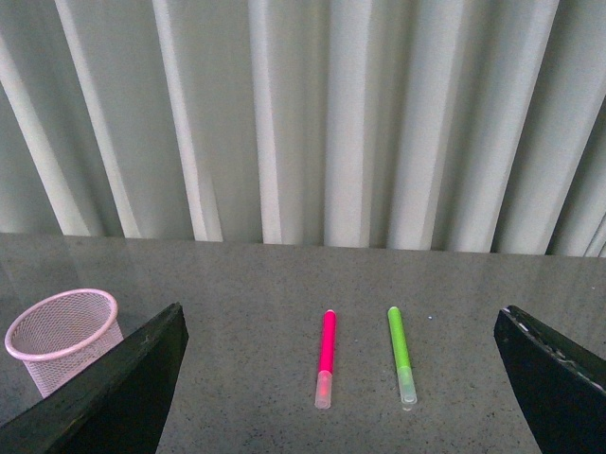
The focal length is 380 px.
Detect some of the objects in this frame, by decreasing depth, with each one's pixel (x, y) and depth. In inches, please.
1. green marker: [406, 387]; 15.2 in
2. pink marker: [323, 392]; 15.0 in
3. pink mesh basket: [61, 335]; 14.8 in

